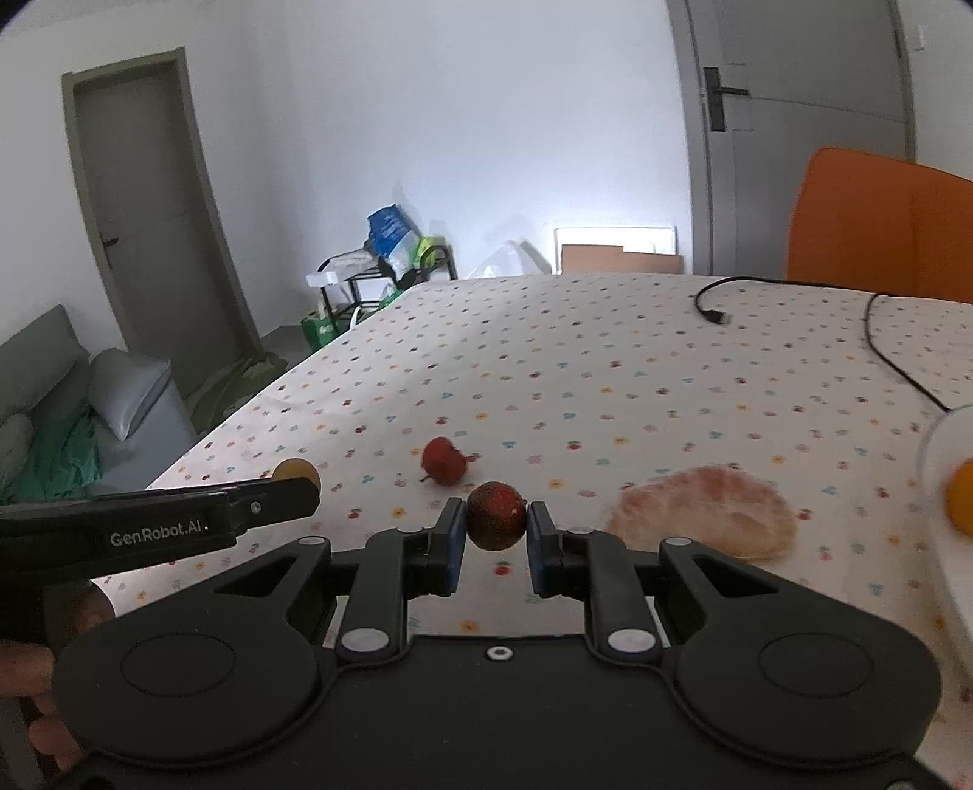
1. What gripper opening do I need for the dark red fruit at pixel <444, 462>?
Looks like 25 mm.
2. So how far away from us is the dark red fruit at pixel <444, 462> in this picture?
That's 228 mm.
